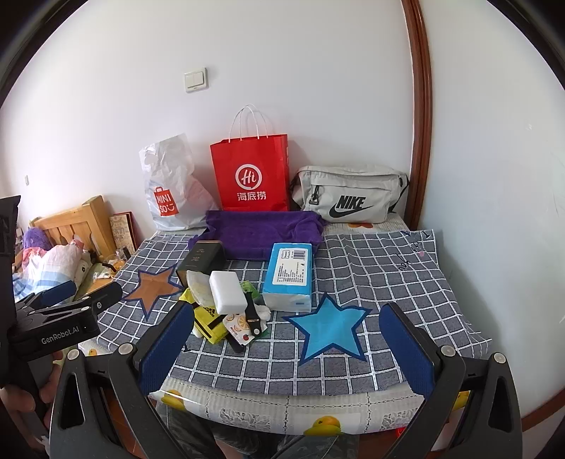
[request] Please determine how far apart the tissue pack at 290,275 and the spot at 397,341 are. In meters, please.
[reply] 0.340
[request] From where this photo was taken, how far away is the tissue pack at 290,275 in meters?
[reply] 0.419
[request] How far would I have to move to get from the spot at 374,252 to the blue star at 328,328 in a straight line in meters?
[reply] 0.277
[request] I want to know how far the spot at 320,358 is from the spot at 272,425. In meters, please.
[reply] 0.138
